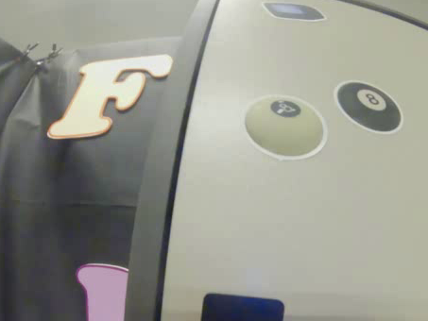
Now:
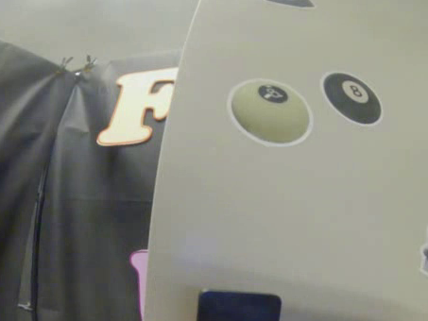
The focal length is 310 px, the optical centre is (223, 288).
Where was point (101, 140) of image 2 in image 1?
[52, 132]
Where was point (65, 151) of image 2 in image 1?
[11, 146]
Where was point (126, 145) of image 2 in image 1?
[79, 139]
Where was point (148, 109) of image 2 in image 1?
[110, 99]
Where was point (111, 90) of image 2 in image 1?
[71, 78]
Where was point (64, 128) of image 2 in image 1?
[14, 120]
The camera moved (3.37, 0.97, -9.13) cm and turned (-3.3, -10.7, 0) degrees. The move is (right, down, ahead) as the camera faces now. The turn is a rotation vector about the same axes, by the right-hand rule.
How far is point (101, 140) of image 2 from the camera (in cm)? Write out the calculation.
Same point in image 1: (52, 132)
Lens distortion: too large to triangulate
Depth by eye: about 62.9 cm
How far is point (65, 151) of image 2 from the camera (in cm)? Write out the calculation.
Same point in image 1: (11, 146)
Lens distortion: too large to triangulate
Depth by eye: about 64.2 cm
